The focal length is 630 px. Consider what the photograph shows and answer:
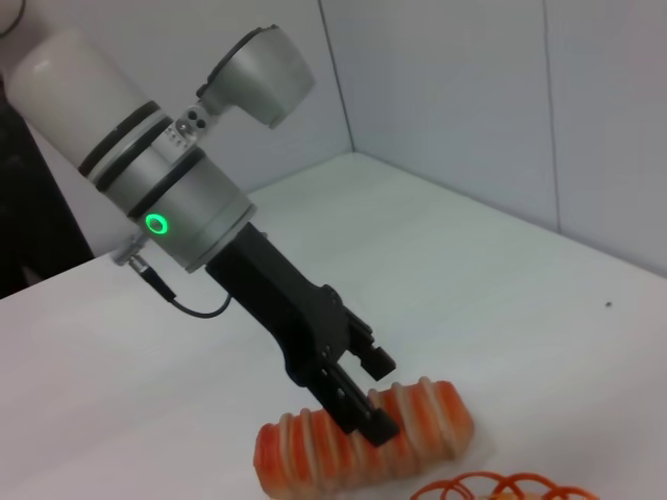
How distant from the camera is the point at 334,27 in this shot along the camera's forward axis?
0.876m

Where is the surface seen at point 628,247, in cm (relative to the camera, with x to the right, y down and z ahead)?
(25.4, -0.4, 55.9)

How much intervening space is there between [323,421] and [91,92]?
0.251m

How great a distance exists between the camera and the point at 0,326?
754 mm

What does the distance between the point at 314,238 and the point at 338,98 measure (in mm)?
285

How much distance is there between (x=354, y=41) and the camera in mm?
837

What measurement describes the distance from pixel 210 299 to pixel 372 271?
182mm

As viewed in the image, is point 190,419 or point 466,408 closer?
point 466,408

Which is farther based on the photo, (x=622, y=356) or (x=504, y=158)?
(x=504, y=158)

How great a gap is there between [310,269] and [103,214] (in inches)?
13.36

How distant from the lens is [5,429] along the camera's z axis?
57.5 centimetres

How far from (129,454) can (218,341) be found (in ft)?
0.460

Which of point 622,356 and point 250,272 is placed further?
point 622,356

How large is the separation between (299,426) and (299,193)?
19.81 inches

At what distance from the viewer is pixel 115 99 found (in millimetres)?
303

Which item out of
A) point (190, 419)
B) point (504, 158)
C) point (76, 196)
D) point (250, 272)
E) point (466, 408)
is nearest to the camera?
point (250, 272)

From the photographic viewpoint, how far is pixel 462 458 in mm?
422

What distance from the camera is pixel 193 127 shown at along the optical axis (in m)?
0.317

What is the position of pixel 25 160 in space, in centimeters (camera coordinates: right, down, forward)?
(-67.4, -19.5, 136.5)

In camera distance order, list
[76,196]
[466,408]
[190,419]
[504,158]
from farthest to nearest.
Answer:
[76,196]
[504,158]
[190,419]
[466,408]

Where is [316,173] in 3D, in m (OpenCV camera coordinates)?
(-0.036, -0.117, 0.938)

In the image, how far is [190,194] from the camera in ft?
1.013

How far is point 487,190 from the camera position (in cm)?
71.0
